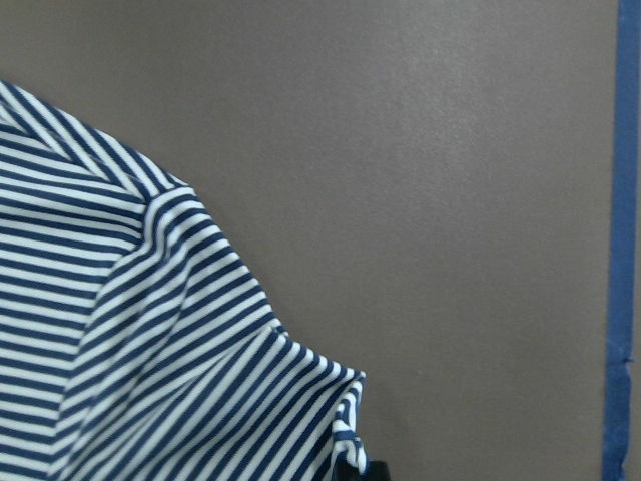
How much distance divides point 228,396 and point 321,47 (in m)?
0.147

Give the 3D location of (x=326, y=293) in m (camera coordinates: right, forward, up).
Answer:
(0.002, 0.184, -0.021)

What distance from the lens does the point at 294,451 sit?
16.5 centimetres

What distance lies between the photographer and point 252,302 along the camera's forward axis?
0.177m

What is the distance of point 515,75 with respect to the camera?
198 mm

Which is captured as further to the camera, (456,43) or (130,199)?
(456,43)

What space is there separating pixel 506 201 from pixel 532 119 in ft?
0.124

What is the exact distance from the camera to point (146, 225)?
0.178 meters

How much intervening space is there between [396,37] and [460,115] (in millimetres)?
44

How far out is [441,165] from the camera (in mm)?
191

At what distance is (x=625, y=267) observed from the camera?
0.609 ft

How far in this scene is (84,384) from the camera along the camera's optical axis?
0.169m

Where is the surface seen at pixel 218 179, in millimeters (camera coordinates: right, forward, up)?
(-42, 190, 24)

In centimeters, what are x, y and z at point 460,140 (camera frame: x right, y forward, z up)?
(5.8, 19.3, 4.1)

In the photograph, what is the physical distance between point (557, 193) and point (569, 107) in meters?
0.038

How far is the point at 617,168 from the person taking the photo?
192 millimetres

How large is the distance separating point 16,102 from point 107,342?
105 mm

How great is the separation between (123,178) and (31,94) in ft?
0.196

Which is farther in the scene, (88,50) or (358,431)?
(88,50)

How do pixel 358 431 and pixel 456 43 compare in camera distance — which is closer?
pixel 358 431

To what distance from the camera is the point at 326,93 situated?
0.196 m
